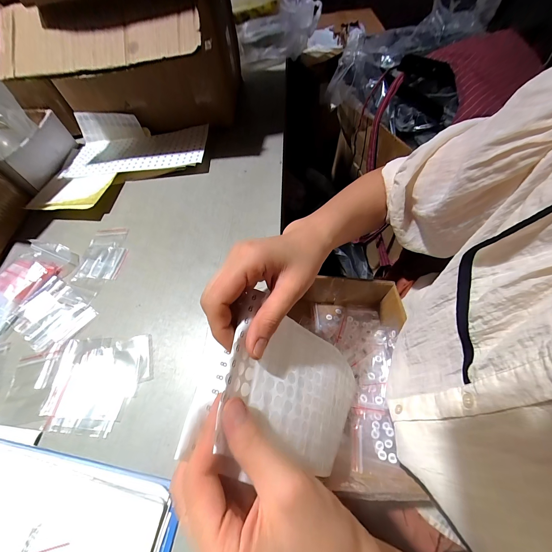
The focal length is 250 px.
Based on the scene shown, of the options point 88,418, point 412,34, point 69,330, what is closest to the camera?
point 88,418

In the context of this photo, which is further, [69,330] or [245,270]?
[69,330]

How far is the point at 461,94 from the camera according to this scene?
427mm

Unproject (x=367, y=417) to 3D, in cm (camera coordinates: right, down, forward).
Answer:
(12.0, 18.6, 32.8)

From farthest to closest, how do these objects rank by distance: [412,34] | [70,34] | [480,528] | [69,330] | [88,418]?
[412,34], [70,34], [69,330], [88,418], [480,528]

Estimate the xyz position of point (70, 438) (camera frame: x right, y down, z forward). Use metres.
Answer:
(-0.194, 0.153, 0.235)

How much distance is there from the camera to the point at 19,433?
240mm

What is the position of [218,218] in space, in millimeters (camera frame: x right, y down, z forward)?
(-85, -85, 369)

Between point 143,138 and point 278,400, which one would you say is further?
point 143,138

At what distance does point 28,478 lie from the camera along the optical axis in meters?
0.216

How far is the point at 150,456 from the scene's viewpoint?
22.3cm

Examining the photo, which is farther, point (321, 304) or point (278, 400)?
point (321, 304)

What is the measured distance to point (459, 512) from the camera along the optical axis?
20.2 cm

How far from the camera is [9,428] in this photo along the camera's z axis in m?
0.243

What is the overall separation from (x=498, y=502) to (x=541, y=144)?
258 mm

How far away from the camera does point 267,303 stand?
207mm

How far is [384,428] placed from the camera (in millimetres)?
321

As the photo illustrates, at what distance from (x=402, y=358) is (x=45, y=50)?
607 millimetres

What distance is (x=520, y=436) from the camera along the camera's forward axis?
0.178m

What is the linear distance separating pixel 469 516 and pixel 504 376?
11.5cm

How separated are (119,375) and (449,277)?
347 millimetres

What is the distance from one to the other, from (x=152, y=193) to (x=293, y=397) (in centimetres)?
37.7

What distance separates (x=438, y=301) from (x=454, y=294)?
1.7 cm
